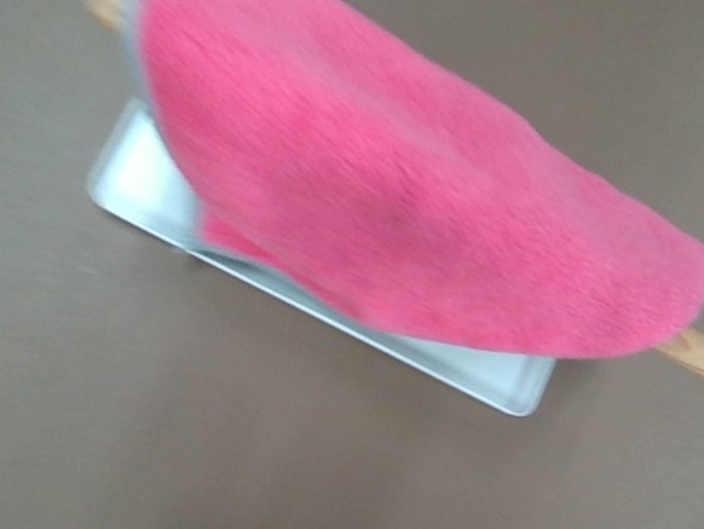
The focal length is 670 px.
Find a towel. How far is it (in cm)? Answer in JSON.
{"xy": [344, 162], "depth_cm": 19.7}
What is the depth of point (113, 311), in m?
0.292
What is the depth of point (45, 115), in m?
0.281
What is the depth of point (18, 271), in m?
0.279
